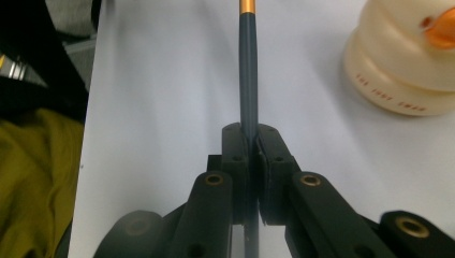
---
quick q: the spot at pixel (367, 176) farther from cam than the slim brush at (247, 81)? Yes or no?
Yes

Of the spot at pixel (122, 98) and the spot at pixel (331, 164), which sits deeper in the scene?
The spot at pixel (122, 98)

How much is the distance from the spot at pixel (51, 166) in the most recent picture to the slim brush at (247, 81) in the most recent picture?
Approx. 11.1 in

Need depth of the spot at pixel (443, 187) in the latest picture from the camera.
Approx. 6.4 in

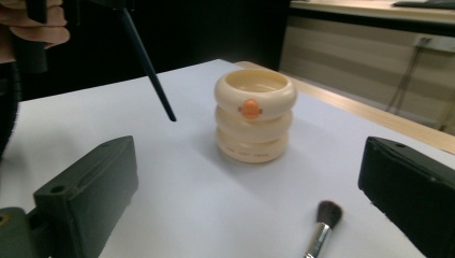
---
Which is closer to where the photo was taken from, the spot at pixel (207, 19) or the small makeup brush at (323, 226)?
The small makeup brush at (323, 226)

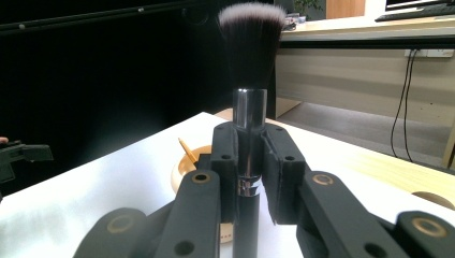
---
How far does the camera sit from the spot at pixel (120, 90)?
Approx. 40.2 in

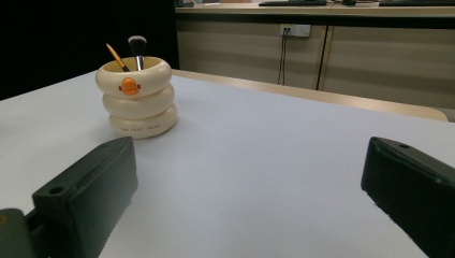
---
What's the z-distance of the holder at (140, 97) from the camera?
Approx. 12.1 in

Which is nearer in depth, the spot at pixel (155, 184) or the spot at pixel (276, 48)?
The spot at pixel (155, 184)

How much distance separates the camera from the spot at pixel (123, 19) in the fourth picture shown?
Approx. 44.2 in

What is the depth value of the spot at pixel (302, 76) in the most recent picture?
Approx. 60.3 in

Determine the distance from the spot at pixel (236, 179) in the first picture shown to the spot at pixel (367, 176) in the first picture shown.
Approx. 5.6 in

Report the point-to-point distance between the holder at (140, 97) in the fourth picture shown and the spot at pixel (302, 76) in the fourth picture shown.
Approx. 55.2 in

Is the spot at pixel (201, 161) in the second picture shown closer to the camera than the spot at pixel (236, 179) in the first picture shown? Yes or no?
No

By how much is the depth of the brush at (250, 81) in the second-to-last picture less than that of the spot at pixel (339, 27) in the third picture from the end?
52.6 in

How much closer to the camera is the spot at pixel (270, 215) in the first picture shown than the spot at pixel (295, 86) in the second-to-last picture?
65.1 in

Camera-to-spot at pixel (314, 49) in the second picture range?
Approx. 62.7 in

